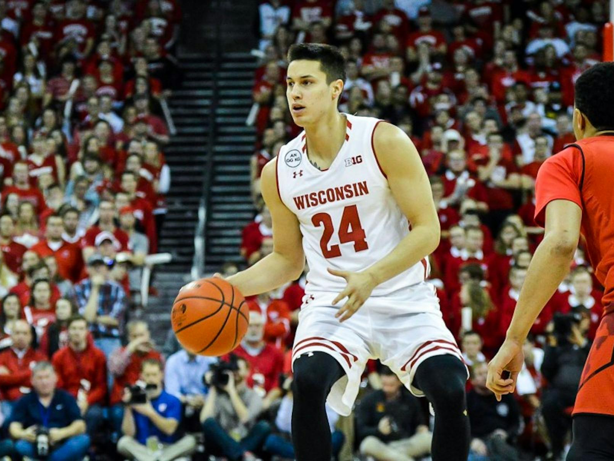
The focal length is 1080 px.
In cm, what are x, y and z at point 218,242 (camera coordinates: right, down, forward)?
(-118, 17, 1444)

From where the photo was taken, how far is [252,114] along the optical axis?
15736 mm

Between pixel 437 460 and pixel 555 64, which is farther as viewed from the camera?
pixel 555 64

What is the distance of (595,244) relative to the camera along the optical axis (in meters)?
4.41

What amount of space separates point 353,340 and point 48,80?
1234 cm

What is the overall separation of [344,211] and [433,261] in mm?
6255

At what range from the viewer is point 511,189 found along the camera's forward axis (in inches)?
506

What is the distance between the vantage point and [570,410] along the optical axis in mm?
9786

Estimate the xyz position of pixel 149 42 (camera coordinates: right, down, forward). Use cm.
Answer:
(-247, -294, 1694)

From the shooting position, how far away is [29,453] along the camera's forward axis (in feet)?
33.7

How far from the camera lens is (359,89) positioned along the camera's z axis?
14374 mm

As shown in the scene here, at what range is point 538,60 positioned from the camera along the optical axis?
50.4 ft

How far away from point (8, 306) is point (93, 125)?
180 inches

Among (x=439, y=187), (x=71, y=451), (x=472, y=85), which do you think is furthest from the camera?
(x=472, y=85)

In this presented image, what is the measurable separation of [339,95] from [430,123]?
844 cm

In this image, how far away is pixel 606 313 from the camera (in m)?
4.28

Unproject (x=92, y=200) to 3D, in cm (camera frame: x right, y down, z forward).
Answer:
(-270, -37, 1363)

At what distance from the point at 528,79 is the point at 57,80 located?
274 inches

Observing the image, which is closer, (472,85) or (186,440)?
(186,440)

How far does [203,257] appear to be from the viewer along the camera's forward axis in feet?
45.1

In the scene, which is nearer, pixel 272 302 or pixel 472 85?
pixel 272 302

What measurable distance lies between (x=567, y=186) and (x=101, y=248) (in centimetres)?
858

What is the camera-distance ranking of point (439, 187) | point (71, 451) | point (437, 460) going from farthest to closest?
point (439, 187) → point (71, 451) → point (437, 460)
